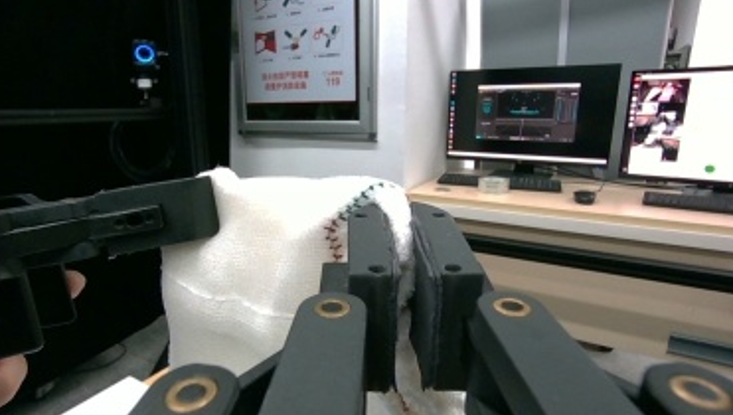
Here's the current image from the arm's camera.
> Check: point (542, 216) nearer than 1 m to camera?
no
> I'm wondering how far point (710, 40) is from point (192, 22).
That's roughly 3.02 m.
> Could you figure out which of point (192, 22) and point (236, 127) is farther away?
The more distant is point (236, 127).
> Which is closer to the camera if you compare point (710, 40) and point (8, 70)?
Point (8, 70) is closer.
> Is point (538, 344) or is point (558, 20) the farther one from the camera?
Point (558, 20), by depth.
